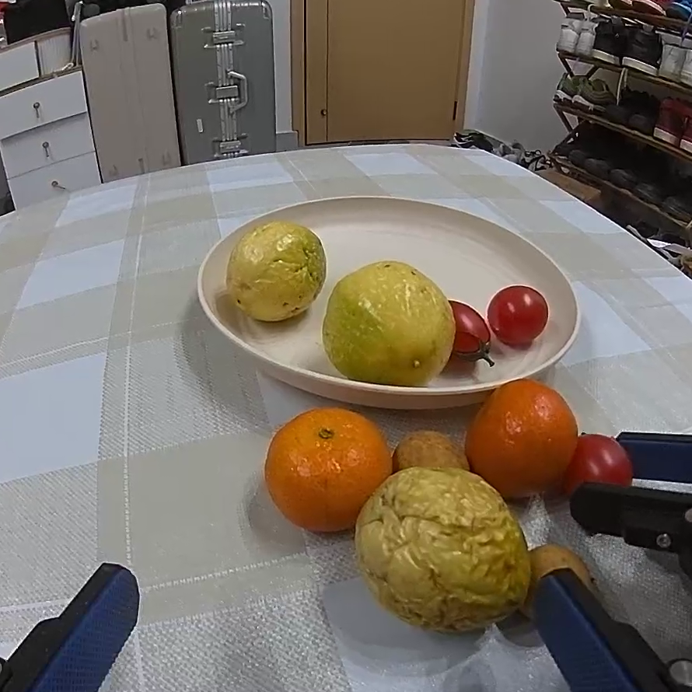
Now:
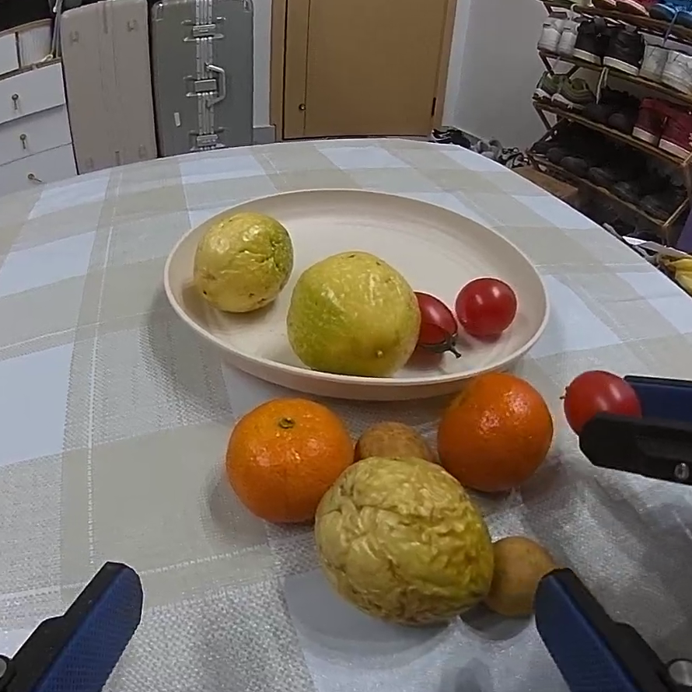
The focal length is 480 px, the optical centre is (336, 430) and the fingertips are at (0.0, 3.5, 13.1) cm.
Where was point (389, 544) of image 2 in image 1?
[431, 554]
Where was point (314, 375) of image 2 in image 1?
[351, 385]
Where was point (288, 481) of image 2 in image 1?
[329, 491]
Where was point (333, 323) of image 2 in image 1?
[371, 334]
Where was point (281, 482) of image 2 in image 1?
[322, 492]
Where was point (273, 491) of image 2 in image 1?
[313, 500]
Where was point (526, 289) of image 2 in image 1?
[557, 297]
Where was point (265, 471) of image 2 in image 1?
[306, 481]
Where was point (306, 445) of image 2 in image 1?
[347, 456]
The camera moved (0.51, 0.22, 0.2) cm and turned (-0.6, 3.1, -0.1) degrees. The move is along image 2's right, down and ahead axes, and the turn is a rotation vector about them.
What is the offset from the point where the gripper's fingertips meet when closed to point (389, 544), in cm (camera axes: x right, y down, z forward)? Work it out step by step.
In image 1: (431, 554)
Lens distortion: too large to triangulate
Estimated depth ≈ 13.5 cm
Right of the camera = (x − centre x) × depth / focal length = (389 − 336) × 13.5 / 480 = 1.5 cm
Down from the camera = (y − centre y) × depth / focal length = (544 − 430) × 13.5 / 480 = 3.2 cm
From the fingertips = (right, down, depth) − fingertips = (1.5, 3.2, 13.5) − (0.0, 3.5, 13.1) = (1.5, -0.3, 0.4) cm
Is that point where the fingertips would close? yes
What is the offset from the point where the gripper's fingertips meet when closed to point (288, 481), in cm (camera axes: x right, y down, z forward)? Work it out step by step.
In image 1: (329, 491)
Lens distortion: small
With the camera's turn undone = (329, 491) rotated by (0.6, -3.1, 0.1) degrees = (303, 486)
Shift in x = 303 − 288 = 15 px
Pixels from centre = 303 − 336 = -33 px
Depth = (focal length × move right − pixels from centre × move ahead) / shift = (480 × 0.51 − (-33) × 0.2) / 15 = (244.8 − (-6.6)) / 15 = 251.4 / 15 = 16.8 cm
Right of the camera = (x − centre x) × depth / focal length = (288 − 336) × 16.8 / 480 = -1.7 cm
Down from the camera = (y − centre y) × depth / focal length = (481 − 430) × 16.8 / 480 = 1.8 cm
From the fingertips = (right, down, depth) − fingertips = (-1.7, 1.8, 16.8) − (0.0, 3.5, 13.1) = (-1.7, -1.7, 3.7) cm
Is that point where the fingertips would close? no
